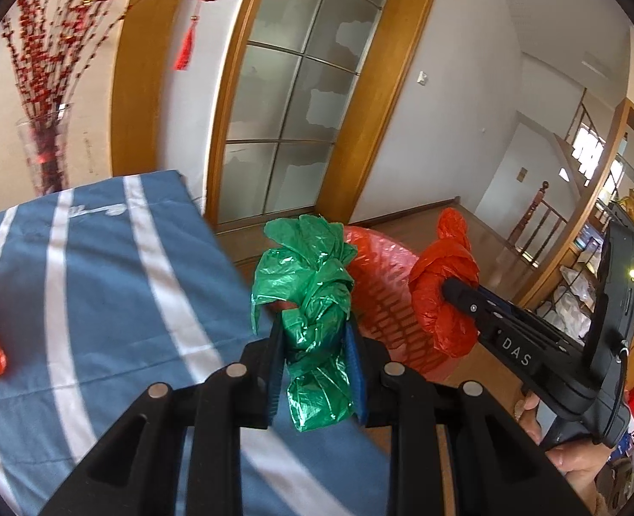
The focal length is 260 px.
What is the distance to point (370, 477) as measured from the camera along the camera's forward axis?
14.9 cm

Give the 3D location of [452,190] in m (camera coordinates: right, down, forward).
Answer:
(1.775, -0.880, 3.042)

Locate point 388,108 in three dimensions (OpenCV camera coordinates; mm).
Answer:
(412, -850, 1284)

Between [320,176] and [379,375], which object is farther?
[320,176]

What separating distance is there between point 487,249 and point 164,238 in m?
3.421

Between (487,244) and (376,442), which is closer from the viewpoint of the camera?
(376,442)

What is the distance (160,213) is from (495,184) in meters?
5.442

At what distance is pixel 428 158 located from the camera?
6.711 feet

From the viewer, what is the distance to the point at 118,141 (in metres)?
0.563

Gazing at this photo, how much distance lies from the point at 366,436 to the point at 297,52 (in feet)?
4.767

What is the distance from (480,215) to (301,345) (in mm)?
5425

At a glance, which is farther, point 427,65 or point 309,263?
point 427,65

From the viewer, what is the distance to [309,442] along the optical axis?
0.165 metres

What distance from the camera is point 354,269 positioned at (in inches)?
18.64

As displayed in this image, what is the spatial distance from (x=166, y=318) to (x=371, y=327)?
40.9 cm

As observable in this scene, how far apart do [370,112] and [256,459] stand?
5.329 feet

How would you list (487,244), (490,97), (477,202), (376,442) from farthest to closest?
(477,202) → (487,244) → (490,97) → (376,442)

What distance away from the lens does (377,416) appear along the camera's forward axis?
6.1 centimetres

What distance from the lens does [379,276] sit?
18.70 inches

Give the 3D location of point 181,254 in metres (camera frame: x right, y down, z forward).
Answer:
(-0.156, -0.004, 0.275)

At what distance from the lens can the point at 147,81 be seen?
507mm

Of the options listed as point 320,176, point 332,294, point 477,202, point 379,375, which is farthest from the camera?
point 477,202

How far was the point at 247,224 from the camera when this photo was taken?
1614mm
